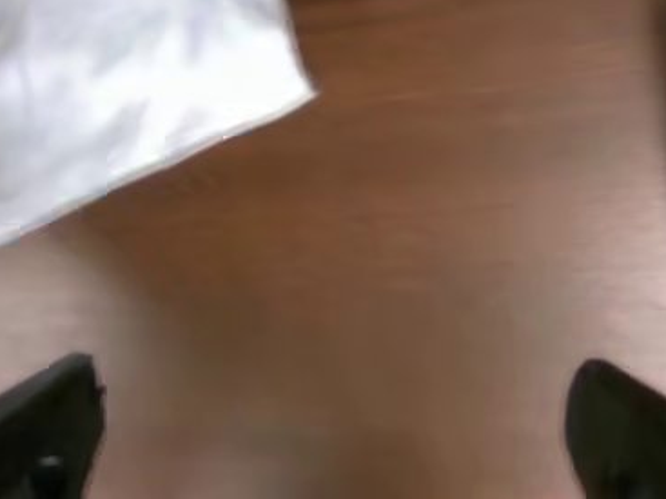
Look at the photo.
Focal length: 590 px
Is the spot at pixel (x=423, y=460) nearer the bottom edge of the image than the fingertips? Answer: yes
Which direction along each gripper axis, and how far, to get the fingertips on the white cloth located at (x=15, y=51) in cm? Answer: left: 13.0 cm, up: 1.6 cm and forward: 16.4 cm
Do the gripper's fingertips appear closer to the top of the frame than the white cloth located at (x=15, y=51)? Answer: no
